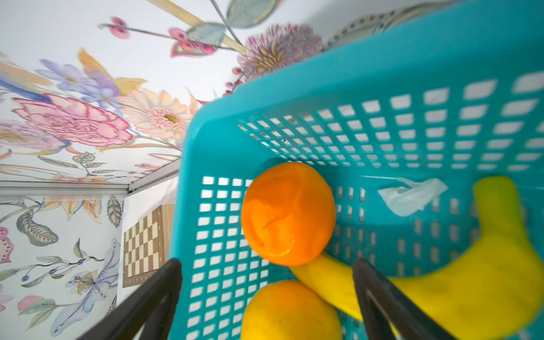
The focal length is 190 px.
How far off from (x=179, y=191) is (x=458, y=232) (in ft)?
0.630

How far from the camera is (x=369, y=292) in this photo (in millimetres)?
81

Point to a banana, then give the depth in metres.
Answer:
[471, 280], 0.095 metres

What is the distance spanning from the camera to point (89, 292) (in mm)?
582

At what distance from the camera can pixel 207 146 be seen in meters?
0.154

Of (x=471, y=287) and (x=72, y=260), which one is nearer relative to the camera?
(x=471, y=287)

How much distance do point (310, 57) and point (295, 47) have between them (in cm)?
2.1

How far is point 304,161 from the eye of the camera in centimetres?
17.3

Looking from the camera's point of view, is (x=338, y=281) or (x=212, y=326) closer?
(x=338, y=281)

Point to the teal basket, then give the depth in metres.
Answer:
[353,74], 0.073 metres

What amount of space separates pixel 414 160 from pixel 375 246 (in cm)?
6.8

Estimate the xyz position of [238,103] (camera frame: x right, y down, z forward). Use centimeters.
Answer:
(-1.6, -3.3, 11.7)

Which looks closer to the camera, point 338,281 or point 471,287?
point 471,287

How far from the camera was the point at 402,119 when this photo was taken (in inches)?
3.40

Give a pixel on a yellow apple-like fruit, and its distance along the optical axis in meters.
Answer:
(289, 312), 0.129 meters

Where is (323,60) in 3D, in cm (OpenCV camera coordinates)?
(2.5, -4.1, 8.2)

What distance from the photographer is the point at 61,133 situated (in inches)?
12.07

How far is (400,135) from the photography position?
97 millimetres

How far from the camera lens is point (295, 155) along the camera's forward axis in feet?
0.541

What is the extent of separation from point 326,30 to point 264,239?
0.575ft
